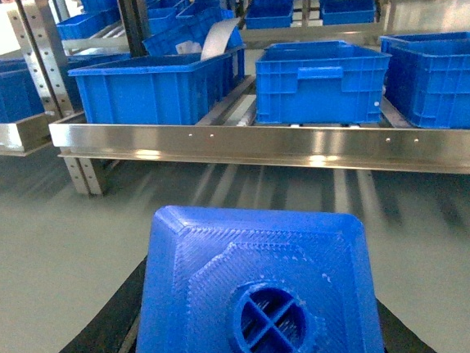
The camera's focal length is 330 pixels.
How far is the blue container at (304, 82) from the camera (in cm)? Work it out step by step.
Actual size ≈ 30.3 cm
Edges: (256, 82), (382, 82)
Size in the image = 382 - 256 = 126 px
Depth = focal length * actual size / size in the image = 330 * 30.3 / 126 = 79.4 cm
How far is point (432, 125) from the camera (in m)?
0.780
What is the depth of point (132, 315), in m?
0.066
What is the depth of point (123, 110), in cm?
92.4
